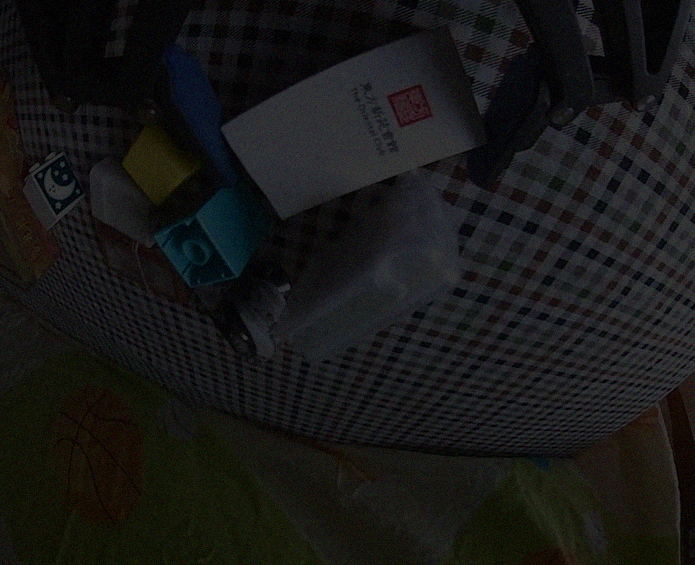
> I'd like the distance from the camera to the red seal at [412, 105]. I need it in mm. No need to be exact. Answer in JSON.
{"answer_mm": 82}
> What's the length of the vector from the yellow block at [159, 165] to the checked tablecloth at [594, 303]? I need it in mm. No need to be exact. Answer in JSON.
{"answer_mm": 233}
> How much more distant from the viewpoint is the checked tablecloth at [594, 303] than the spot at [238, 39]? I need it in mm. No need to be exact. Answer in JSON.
{"answer_mm": 53}
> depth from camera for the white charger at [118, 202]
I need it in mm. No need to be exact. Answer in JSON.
{"answer_mm": 139}
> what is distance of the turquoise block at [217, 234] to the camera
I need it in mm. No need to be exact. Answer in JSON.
{"answer_mm": 118}
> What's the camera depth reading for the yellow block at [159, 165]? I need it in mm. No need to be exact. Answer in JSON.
{"answer_mm": 111}
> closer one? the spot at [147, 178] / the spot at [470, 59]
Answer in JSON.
{"answer": "spot at [470, 59]"}
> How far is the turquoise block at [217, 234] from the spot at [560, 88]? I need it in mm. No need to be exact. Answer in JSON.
{"answer_mm": 122}
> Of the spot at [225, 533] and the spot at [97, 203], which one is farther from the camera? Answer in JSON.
{"answer": "spot at [225, 533]"}
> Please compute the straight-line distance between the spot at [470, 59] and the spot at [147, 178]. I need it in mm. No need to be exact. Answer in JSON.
{"answer_mm": 138}
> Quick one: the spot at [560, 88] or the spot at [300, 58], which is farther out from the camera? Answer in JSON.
{"answer": "spot at [300, 58]"}
